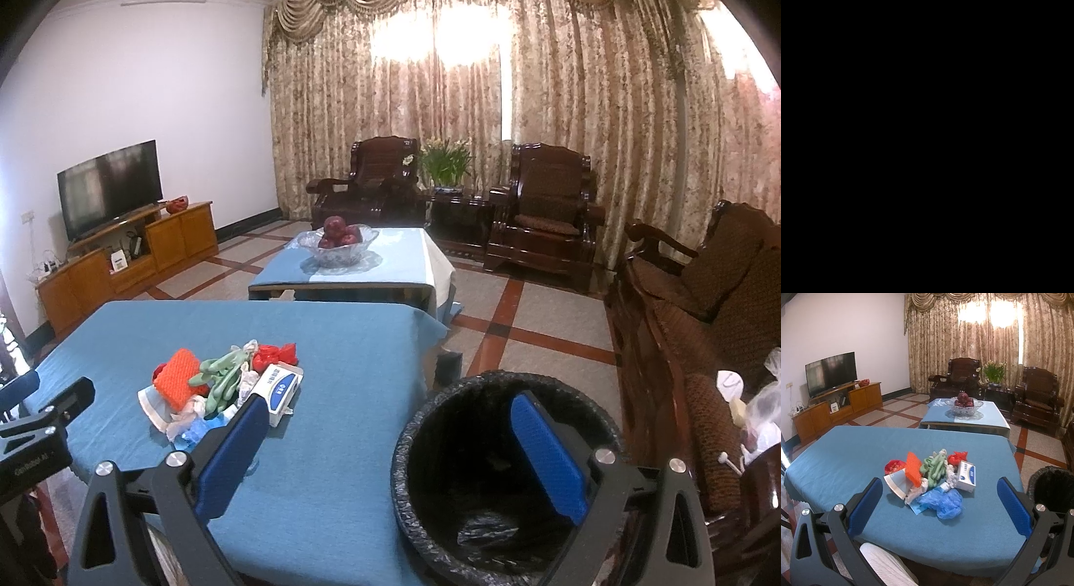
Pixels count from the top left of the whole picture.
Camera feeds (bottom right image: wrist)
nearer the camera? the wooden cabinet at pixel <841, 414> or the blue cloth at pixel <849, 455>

blue cloth

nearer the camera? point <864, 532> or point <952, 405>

point <864, 532>

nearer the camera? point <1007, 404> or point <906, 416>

point <1007, 404>

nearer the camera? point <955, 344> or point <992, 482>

point <992, 482>

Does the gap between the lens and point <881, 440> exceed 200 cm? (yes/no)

no

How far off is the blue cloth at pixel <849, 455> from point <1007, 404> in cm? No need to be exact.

233

